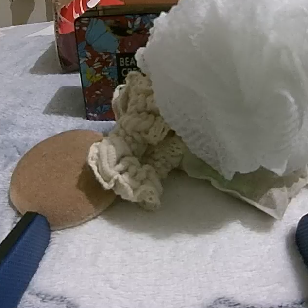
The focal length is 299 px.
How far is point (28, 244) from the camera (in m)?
0.09
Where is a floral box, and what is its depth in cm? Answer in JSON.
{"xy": [109, 65], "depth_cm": 16.7}
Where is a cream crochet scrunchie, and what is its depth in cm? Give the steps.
Pixel: (133, 153)
Edges: (113, 127), (183, 157)
Size in pixels = √((183 − 113)² + (157 − 127)²) = 76 px
Real size ≈ 3.3 cm
Depth = focal length × real size / size in pixels = 299 × 3.3 / 76 = 13.0 cm
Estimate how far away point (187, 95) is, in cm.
9.5
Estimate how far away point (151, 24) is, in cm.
15.6
